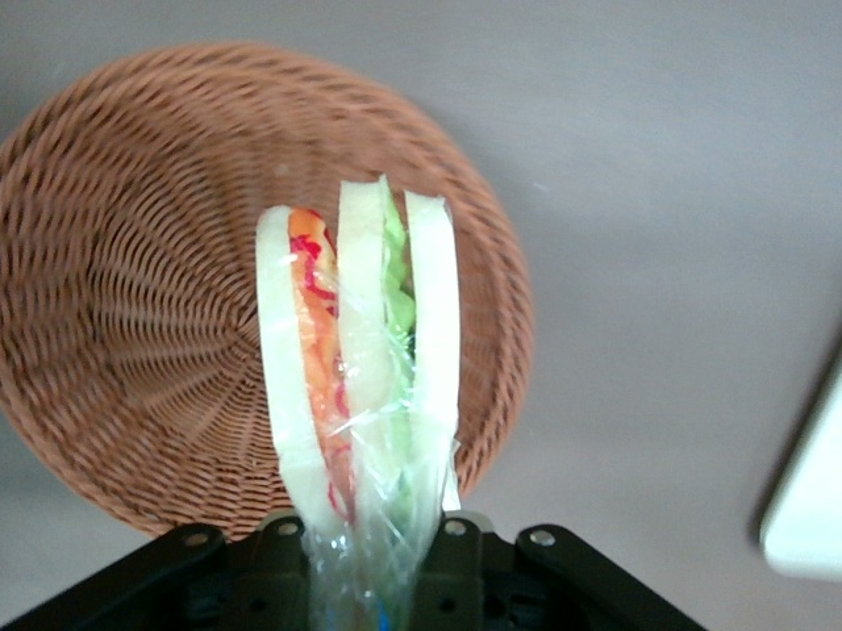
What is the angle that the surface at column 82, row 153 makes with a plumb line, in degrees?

28°

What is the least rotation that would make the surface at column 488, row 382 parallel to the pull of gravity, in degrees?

27°

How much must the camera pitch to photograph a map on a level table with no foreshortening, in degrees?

21°

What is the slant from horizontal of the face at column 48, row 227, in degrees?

65°

